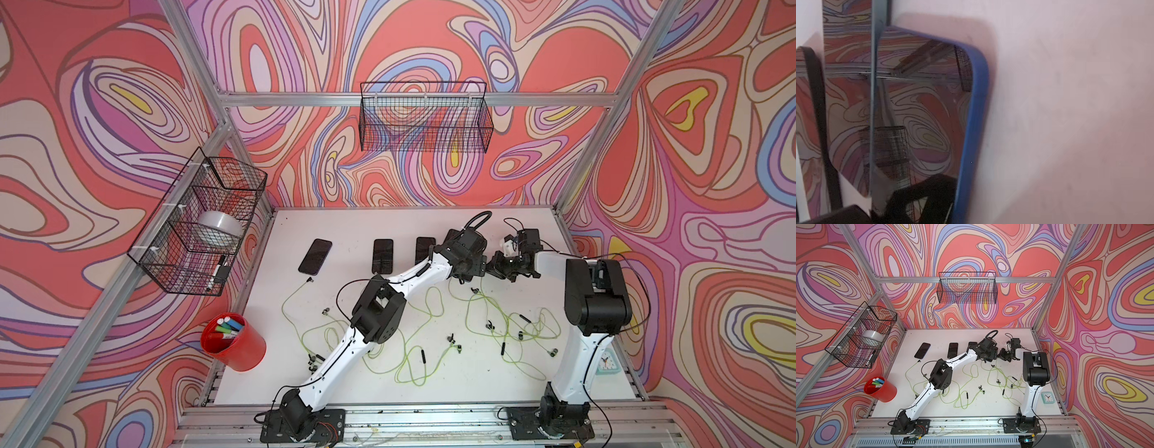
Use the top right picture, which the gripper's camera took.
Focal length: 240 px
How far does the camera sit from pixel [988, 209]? 10.1cm
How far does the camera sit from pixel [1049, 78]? 7.9cm
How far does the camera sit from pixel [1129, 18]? 6.3cm
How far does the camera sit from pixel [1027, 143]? 8.6cm
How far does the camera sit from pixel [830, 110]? 18.9cm
